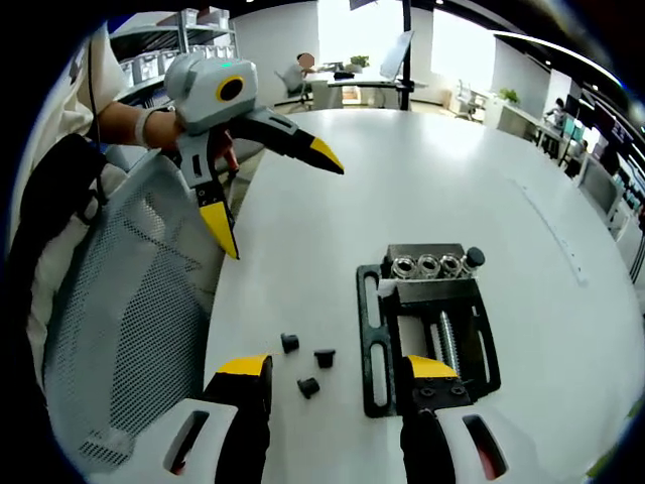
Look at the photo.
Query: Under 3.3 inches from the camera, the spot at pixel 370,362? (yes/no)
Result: No.
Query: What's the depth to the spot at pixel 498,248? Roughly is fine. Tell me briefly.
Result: Roughly 9 inches.
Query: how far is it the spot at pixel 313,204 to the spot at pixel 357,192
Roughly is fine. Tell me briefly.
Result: About 3 inches, straight-line.
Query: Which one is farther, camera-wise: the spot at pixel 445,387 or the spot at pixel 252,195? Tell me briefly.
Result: the spot at pixel 252,195
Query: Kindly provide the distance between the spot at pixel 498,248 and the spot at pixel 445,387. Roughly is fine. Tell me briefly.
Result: Roughly 10 inches in a straight line.
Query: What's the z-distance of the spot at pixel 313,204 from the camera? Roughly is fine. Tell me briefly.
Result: Somewhere near 12 inches.
